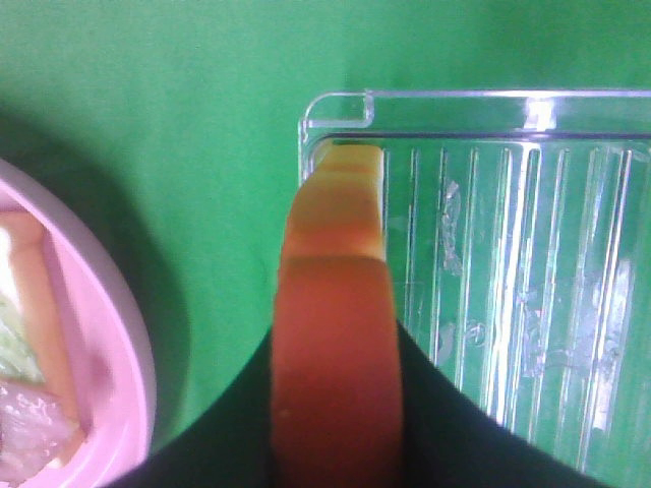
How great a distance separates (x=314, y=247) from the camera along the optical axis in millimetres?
90

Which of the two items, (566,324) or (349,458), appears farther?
(566,324)

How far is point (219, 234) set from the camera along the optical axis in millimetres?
207

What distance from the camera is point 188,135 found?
19.8cm

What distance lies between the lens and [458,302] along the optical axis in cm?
20.9

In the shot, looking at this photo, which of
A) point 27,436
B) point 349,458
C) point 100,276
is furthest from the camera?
point 27,436

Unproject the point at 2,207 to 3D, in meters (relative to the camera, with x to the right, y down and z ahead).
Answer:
(-0.128, -0.007, 0.203)

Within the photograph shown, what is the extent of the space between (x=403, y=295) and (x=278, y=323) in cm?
13.6

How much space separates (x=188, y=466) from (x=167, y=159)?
0.502 ft

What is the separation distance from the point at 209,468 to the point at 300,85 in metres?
0.152

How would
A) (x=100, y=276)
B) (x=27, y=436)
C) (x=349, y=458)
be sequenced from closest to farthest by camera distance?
(x=349, y=458) → (x=100, y=276) → (x=27, y=436)

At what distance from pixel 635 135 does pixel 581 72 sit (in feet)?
0.101

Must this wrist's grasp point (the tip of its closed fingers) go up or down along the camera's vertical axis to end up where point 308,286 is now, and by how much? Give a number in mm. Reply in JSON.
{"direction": "up", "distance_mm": 22}

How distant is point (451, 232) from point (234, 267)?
0.293 feet

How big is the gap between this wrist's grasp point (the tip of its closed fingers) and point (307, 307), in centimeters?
4.5

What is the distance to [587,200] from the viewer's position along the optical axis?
19.5 centimetres

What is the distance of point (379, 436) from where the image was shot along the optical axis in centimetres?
7.2

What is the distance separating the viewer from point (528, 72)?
0.187m

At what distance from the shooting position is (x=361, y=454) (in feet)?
0.233

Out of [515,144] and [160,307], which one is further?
[160,307]

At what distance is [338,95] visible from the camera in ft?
0.628

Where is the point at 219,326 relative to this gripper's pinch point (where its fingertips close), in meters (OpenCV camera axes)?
(-0.046, 0.012, 0.097)

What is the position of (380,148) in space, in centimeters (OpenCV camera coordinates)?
(2.1, -3.0, 19.6)

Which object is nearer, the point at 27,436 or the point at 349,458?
the point at 349,458

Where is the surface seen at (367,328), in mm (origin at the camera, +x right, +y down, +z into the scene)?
(6, 16, 78)

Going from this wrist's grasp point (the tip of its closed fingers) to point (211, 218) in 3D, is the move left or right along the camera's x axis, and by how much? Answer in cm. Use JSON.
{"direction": "left", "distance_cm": 4.6}
